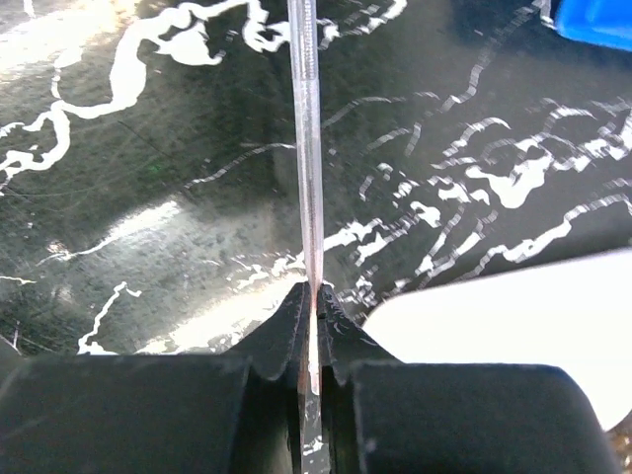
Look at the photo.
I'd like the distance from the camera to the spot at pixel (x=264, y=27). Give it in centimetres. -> Close to 15.8 centimetres.
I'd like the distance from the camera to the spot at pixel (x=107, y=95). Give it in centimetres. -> Close to 15.3 centimetres.
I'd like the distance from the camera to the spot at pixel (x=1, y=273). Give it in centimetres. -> Close to 17.2 centimetres.
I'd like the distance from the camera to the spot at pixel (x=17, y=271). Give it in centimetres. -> Close to 17.3 centimetres.
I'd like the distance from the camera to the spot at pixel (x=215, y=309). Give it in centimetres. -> Close to 21.3 centimetres.
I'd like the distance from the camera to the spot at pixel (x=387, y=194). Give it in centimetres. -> Close to 21.1 centimetres.
